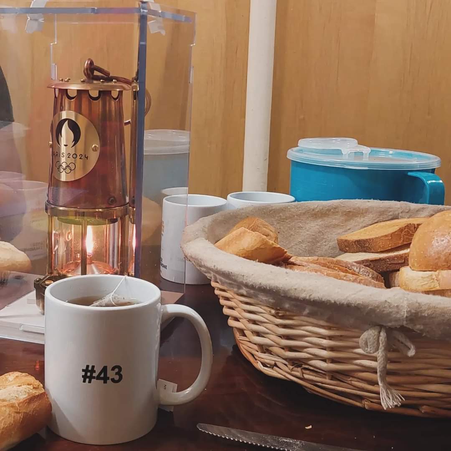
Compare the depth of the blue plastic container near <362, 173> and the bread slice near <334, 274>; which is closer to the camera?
bread slice
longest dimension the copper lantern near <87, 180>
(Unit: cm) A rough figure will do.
21
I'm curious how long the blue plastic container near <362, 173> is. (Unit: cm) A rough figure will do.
16
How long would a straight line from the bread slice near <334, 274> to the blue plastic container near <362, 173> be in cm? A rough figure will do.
29
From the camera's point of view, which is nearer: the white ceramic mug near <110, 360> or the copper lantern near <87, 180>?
white ceramic mug
